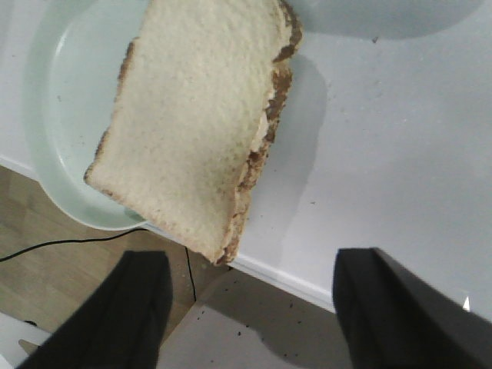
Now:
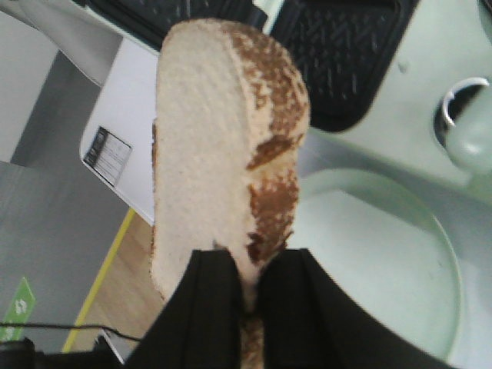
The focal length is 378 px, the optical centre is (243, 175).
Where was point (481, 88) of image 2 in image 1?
out of view
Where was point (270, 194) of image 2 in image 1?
moved
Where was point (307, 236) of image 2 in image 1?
[84, 63]
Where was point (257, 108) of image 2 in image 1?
moved
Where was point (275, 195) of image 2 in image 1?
moved
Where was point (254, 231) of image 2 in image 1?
moved
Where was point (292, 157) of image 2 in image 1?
moved
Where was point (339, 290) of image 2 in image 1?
on the gripper
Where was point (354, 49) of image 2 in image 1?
out of view
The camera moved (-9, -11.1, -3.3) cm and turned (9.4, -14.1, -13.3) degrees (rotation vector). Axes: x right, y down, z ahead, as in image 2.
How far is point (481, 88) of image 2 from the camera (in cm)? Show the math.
Match in image 1: out of view, so can't triangulate
Depth ≈ 22.7 cm
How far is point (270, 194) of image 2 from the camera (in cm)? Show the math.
Match in image 1: it moved, so can't triangulate
Depth ≈ 9.9 cm
